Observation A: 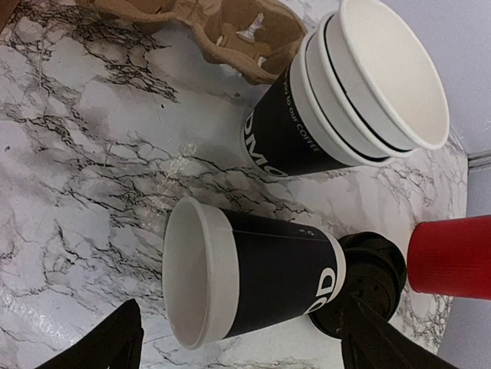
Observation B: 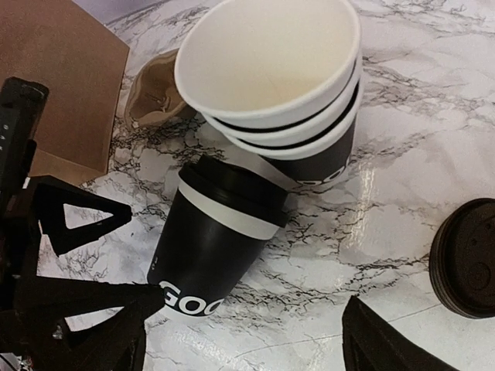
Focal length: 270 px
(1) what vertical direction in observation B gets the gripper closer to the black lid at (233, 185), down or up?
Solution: up
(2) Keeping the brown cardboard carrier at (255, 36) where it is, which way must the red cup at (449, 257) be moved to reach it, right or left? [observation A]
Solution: left
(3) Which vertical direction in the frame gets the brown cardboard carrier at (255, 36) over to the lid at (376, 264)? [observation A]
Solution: down
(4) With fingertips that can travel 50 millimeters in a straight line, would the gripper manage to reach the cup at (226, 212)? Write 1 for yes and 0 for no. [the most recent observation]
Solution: 0
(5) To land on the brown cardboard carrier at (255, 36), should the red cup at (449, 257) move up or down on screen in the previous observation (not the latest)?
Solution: up
